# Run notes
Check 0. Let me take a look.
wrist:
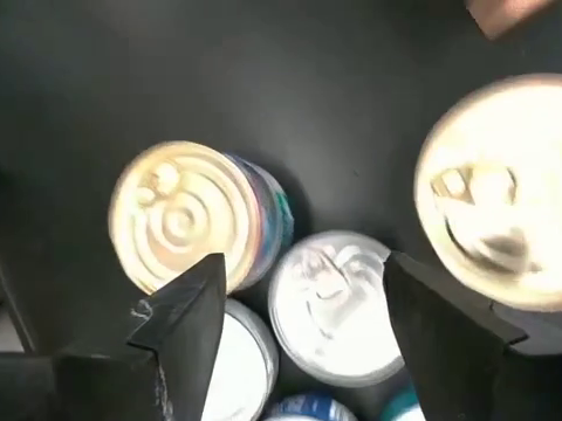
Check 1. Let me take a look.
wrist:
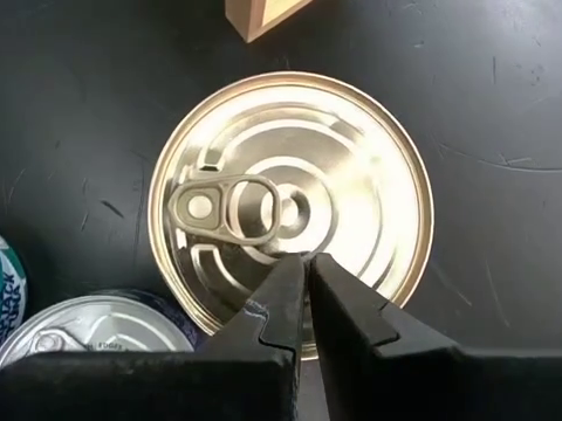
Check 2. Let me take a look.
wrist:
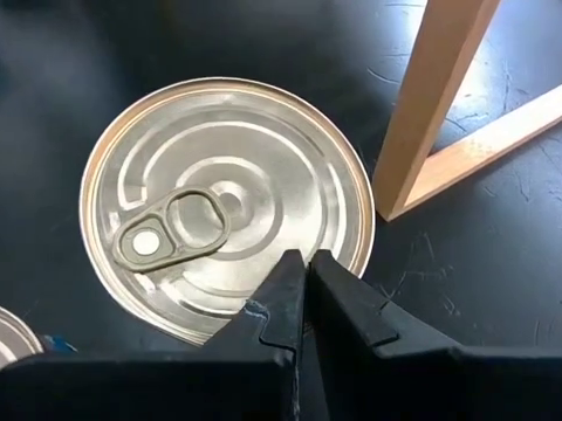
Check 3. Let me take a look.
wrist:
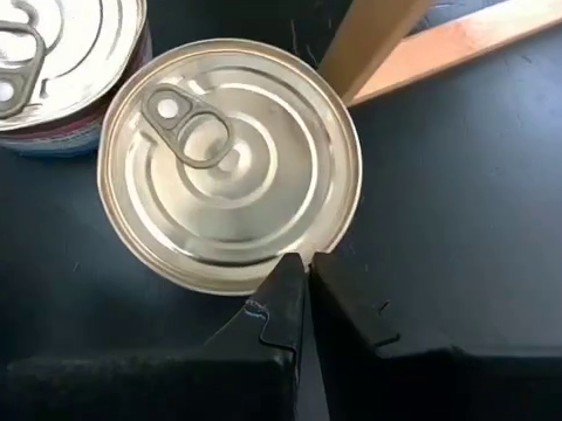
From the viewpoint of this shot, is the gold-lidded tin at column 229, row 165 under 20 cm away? Yes
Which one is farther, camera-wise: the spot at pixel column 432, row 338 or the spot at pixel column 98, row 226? The spot at pixel column 98, row 226
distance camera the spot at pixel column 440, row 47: 18 cm
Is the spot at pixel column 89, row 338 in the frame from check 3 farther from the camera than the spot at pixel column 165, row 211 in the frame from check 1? Yes
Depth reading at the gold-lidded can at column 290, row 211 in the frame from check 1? 11 cm
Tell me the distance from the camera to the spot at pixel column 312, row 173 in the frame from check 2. 13 cm
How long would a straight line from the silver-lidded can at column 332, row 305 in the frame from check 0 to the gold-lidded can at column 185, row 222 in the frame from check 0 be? 9 cm
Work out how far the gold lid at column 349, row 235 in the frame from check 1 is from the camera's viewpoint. 11 cm
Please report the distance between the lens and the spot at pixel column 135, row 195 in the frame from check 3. 11 cm
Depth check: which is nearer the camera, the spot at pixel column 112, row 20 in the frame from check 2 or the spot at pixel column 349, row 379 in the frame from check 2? The spot at pixel column 349, row 379 in the frame from check 2
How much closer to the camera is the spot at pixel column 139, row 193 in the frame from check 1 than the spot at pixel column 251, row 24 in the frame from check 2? 7 cm
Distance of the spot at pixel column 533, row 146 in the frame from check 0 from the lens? 14 cm
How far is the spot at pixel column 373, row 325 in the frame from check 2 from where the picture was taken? 7 cm
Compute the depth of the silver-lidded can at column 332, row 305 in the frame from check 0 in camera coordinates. 22 cm
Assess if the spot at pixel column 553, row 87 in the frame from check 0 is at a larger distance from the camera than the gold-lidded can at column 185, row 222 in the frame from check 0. No
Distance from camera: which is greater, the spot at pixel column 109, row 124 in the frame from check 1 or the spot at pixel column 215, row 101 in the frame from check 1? The spot at pixel column 109, row 124 in the frame from check 1
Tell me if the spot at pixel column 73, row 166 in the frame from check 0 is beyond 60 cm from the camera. No
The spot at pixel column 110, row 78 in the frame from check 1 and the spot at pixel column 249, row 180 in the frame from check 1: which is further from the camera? The spot at pixel column 110, row 78 in the frame from check 1
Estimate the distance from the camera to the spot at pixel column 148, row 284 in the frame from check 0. 20 cm
